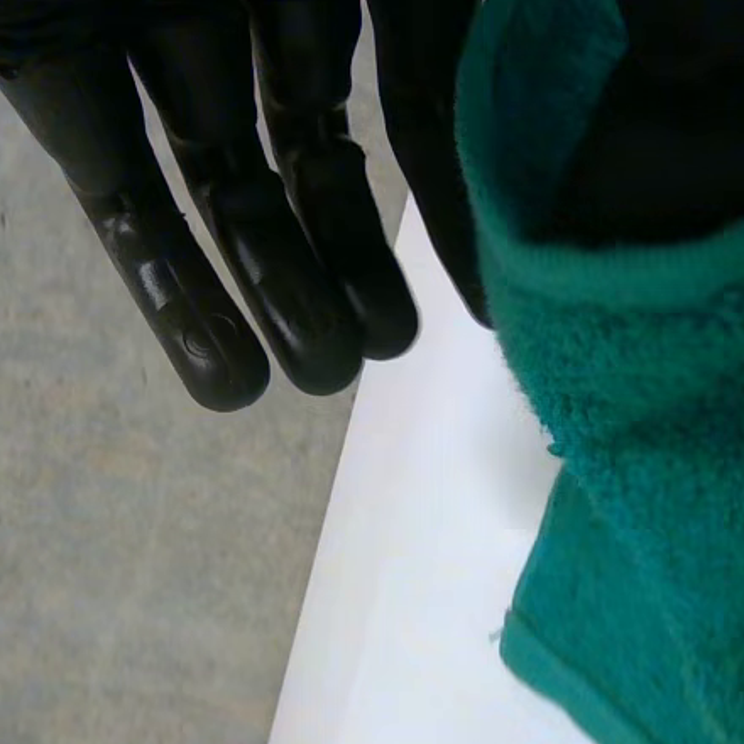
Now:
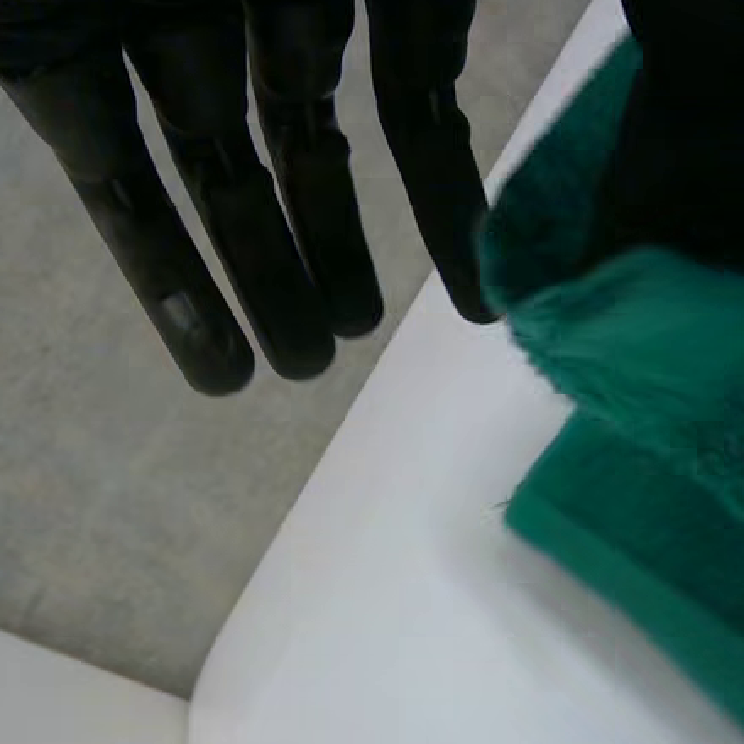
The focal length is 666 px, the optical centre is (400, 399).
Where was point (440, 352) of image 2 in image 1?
[403, 412]
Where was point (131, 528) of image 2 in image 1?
[142, 673]
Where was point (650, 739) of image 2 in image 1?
out of view
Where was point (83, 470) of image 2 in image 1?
[75, 630]
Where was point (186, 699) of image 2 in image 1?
out of view
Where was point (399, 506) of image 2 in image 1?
[400, 606]
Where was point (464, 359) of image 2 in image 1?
[426, 421]
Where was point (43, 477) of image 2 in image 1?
[34, 650]
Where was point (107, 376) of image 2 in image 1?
[70, 526]
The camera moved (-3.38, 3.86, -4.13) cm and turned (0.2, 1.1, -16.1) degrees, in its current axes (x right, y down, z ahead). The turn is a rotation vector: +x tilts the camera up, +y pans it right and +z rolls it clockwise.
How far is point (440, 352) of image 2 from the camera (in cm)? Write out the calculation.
In image 1: (403, 412)
Lens distortion: small
Without the rotation = (403, 412) rotated by (-0.2, -1.1, 16.1) degrees = (386, 413)
Shift in y = 413 − 352 = 61 px
Pixels from centre = 413 − 399 = 14 px
Depth = (focal length × move down − pixels from centre × move ahead) ÷ shift = (666 × 3.86 − 14 × (-4.13)) ÷ 61 = (2570.76 − (-57.82)) ÷ 61 = 2628.58 ÷ 61 = 43.1 cm
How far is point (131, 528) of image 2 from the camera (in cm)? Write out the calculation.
In image 1: (142, 673)
Lens distortion: small
Without the rotation = (142, 673) rotated by (-0.2, -1.1, 16.1) degrees = (60, 593)
Shift in x = 60 − 131 = -71 px
Pixels from centre = 60 − 400 = -340 px
Depth = (focal length × move right − pixels from centre × move ahead) ÷ shift = (666 × (-3.38) − (-340) × (-4.13)) ÷ (-71) = (-2251.08 − 1404.2) ÷ (-71) = -3655.28 ÷ (-71) = 51.5 cm
